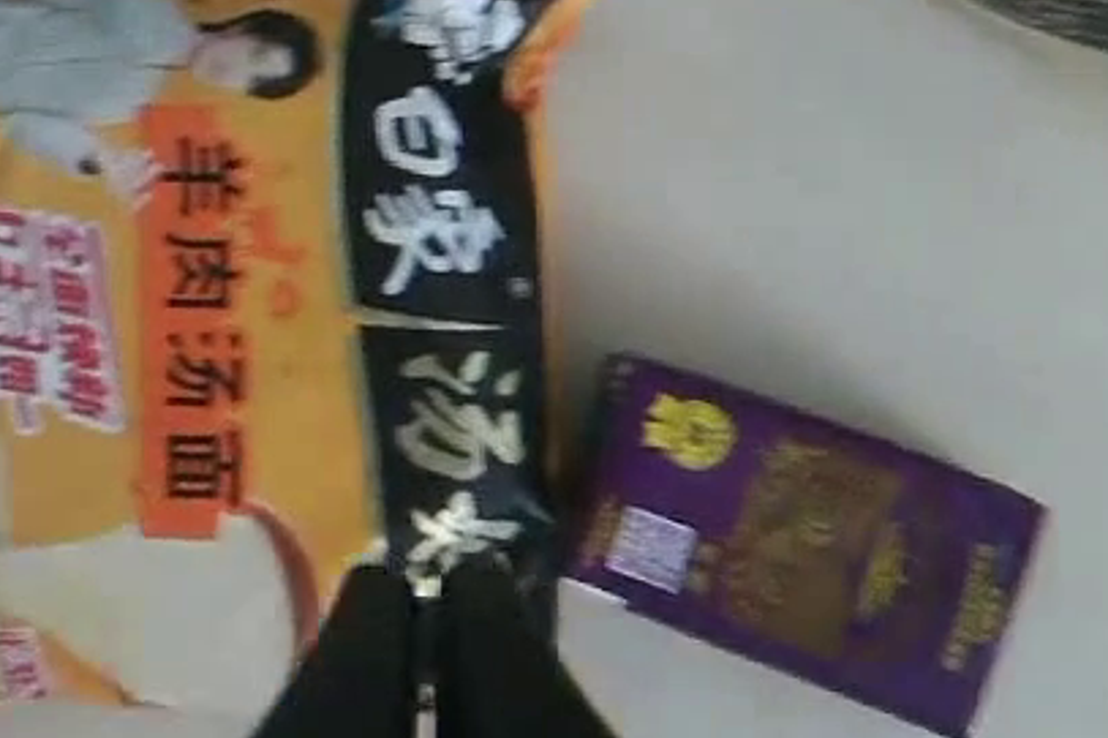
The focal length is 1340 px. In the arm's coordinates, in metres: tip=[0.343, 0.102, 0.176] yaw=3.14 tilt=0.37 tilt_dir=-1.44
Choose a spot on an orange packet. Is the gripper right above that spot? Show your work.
Orange packet: at (123, 358)
Spot straight below the gripper: (465, 476)
Error right in the image ≈ -0.065 m
Error up in the image ≈ 0.021 m
Image right, in the arm's axes = (cos(yaw), sin(yaw)) = (cos(3.14), sin(3.14)) = (-1.000, 0.002)
Image up, in the arm's axes = (-sin(yaw), cos(yaw)) = (-0.002, -1.000)
Move = error right × image right + error up × image up = -0.065 × (-1.000, 0.002) + 0.021 × (-0.002, -1.000) = (0.065, -0.021) m
New position = tip + move = (0.343, 0.102) + (0.065, -0.021) = (0.408, 0.081) m
Distance to move = √(0.065² + (-0.021)²) = 0.068 m
Lined up (within 0.02 m)? 0.068 ≥ 0.02, so no
